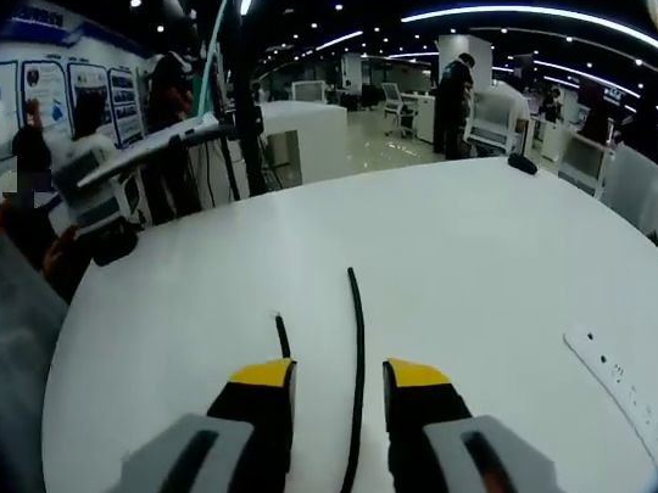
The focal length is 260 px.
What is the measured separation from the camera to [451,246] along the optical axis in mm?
306

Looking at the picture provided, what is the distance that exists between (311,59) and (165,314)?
6120 mm

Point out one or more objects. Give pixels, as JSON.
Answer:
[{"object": "white power strip", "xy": [618, 387]}]

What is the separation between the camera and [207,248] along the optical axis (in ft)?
1.117

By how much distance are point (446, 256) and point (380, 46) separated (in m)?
6.371

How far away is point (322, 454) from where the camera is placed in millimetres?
133

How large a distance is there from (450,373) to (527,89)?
335.9 centimetres

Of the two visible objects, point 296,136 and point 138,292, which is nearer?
point 138,292

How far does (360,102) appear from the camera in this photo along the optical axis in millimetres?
5203

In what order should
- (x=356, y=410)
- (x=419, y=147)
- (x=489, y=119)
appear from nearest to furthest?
(x=356, y=410) < (x=489, y=119) < (x=419, y=147)

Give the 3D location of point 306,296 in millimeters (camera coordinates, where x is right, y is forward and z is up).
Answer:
(-23, 259, -51)

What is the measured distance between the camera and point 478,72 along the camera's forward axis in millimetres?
3774

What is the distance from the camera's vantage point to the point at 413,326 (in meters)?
0.216

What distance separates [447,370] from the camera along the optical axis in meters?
0.176

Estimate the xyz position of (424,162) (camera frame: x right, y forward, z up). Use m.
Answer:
(1.159, 2.874, 1.036)

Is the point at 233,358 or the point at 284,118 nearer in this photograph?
the point at 233,358

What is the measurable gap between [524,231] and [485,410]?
0.304 metres

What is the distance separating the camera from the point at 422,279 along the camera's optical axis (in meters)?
0.264
